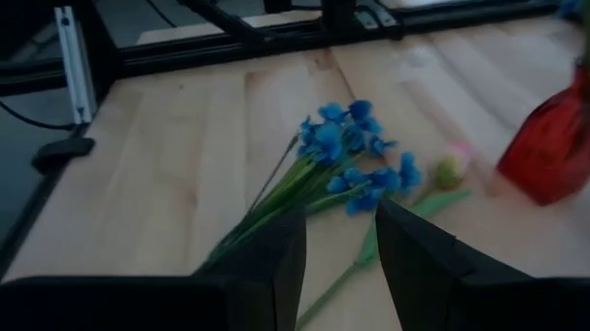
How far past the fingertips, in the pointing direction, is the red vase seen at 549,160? Around 0.127 metres to go.
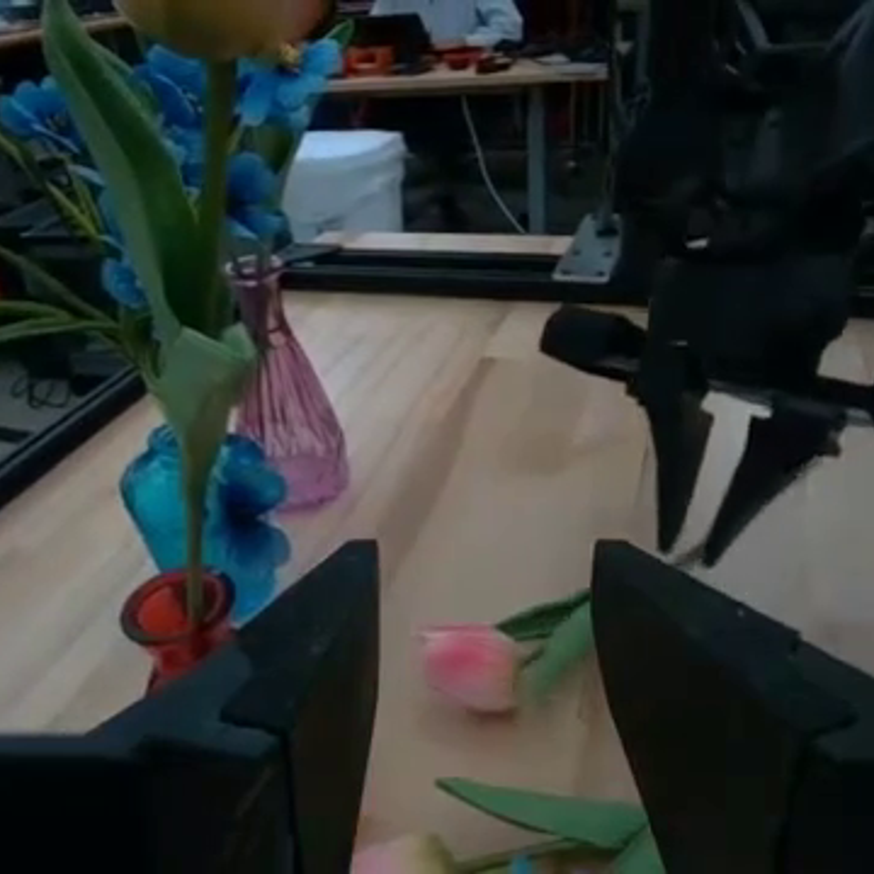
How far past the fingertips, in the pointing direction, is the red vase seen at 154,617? Around 0.126 metres to go.
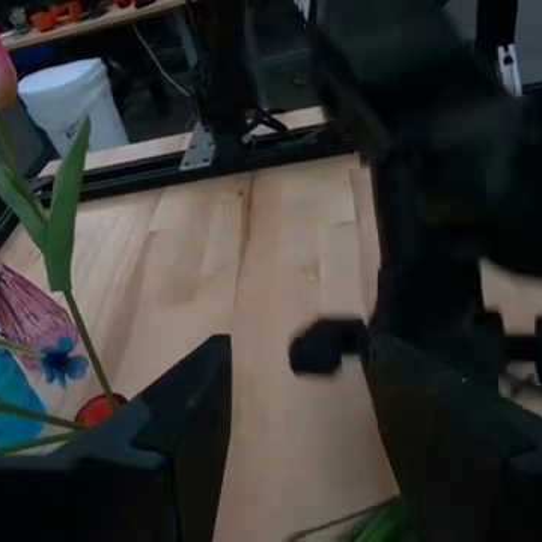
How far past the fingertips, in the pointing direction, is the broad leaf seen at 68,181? Around 0.173 metres to go.
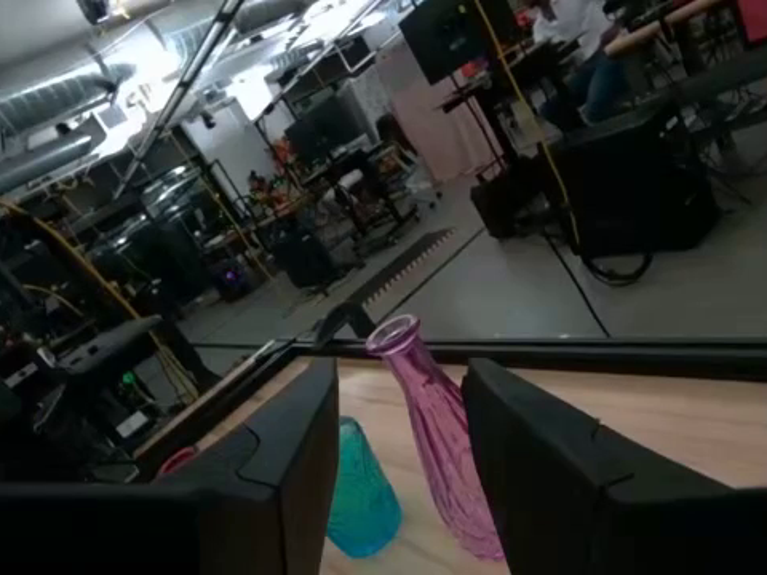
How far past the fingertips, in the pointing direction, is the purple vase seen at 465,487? Around 0.124 metres to go.
